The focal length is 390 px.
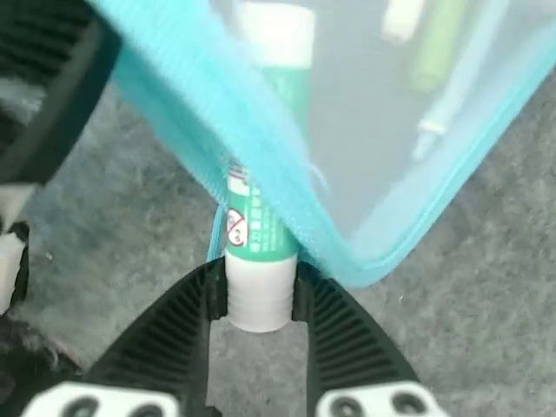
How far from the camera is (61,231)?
0.225 meters

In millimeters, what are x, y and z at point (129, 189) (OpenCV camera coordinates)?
(-86, -11, 216)

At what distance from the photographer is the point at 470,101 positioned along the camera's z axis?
198 millimetres

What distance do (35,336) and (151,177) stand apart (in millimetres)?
136

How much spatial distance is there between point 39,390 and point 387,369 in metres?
0.249

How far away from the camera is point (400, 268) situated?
0.769 feet

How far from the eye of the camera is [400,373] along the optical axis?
8.3 centimetres

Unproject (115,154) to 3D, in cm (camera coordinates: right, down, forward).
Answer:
(-9.0, -2.9, 20.9)

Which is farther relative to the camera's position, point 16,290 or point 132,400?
point 16,290

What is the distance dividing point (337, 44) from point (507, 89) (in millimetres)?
89

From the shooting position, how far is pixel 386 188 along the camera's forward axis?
0.704 feet

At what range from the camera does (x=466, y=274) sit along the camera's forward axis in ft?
0.773

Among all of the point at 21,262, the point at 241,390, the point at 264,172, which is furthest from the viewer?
the point at 241,390

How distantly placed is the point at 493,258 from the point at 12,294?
286 mm

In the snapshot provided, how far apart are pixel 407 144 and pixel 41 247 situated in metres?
0.215

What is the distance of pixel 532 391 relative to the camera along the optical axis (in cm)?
26.7

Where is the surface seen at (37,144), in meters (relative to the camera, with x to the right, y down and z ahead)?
(-0.046, -0.012, 0.073)

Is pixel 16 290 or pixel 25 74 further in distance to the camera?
pixel 16 290

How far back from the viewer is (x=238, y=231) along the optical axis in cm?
11.2

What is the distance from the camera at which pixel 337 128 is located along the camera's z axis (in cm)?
20.0

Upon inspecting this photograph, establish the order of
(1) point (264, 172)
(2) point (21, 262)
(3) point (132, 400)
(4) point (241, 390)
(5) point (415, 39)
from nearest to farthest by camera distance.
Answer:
1. (3) point (132, 400)
2. (1) point (264, 172)
3. (5) point (415, 39)
4. (2) point (21, 262)
5. (4) point (241, 390)

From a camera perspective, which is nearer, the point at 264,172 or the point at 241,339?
the point at 264,172

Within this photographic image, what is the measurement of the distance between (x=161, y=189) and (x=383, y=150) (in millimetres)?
122
